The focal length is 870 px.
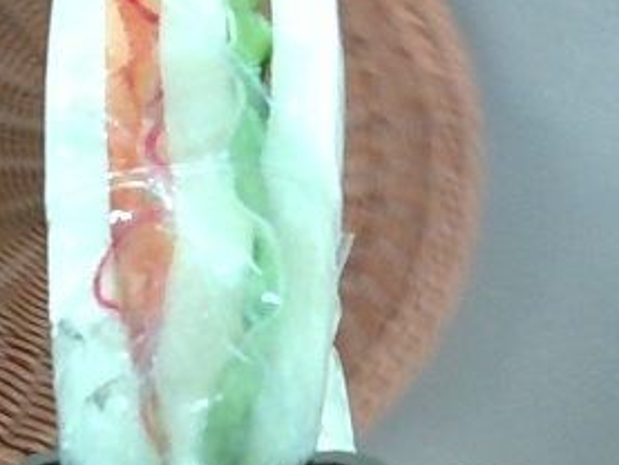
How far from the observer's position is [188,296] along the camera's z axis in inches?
4.53

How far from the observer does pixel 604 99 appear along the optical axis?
36.7 centimetres

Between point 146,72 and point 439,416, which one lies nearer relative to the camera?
point 146,72

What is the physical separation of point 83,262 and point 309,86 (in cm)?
4.3

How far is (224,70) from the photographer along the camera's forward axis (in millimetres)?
128

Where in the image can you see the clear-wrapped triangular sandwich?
(188, 255)

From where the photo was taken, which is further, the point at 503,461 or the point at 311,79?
the point at 503,461

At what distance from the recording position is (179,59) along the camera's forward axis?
0.419ft

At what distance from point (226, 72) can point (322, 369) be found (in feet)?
0.148

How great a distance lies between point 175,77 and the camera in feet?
0.414

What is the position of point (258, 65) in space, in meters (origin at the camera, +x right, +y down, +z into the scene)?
(-0.008, -0.026, 0.134)

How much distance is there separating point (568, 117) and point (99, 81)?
0.932 feet

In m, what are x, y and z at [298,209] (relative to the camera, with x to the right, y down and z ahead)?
(-0.002, -0.004, 0.125)

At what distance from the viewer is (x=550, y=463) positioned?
420mm

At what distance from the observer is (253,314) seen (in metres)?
0.118

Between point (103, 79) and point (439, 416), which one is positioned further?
point (439, 416)

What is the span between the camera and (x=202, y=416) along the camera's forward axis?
0.364ft

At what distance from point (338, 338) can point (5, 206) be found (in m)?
0.162
